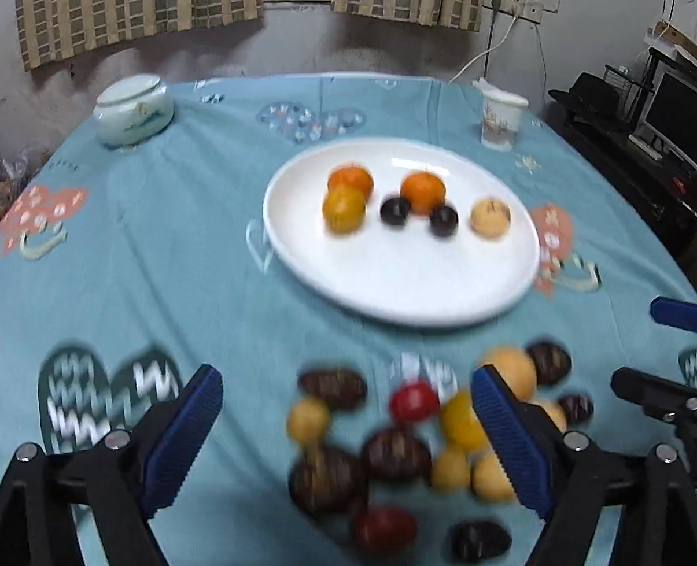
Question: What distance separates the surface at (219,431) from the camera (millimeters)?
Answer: It's roughly 193 millimeters from the lens.

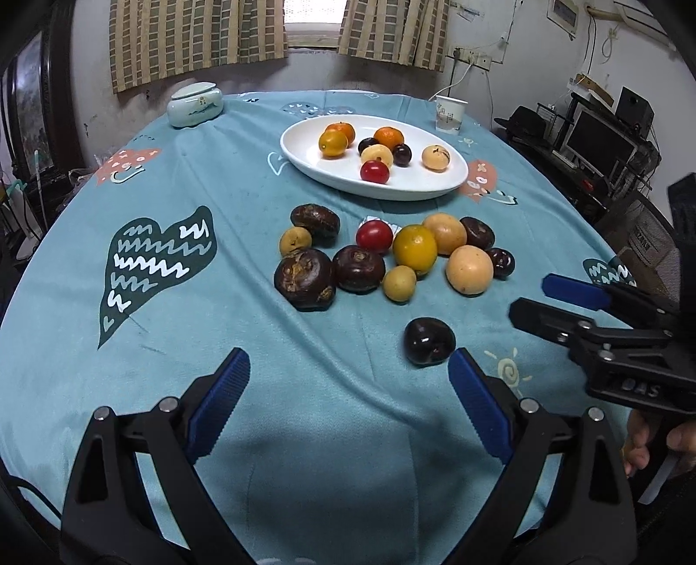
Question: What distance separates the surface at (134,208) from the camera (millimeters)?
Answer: It's roughly 248 millimeters from the lens.

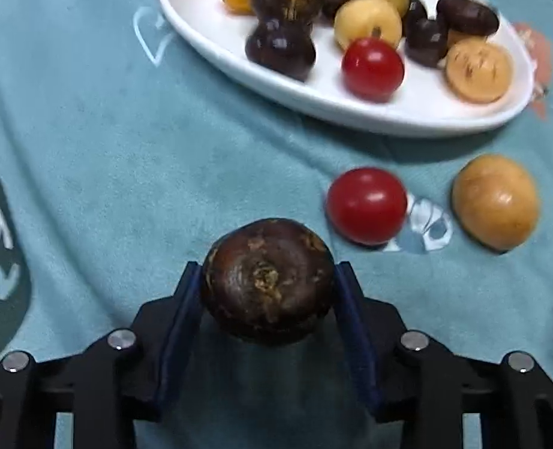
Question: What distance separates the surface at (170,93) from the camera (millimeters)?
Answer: It's roughly 175 millimeters from the lens.

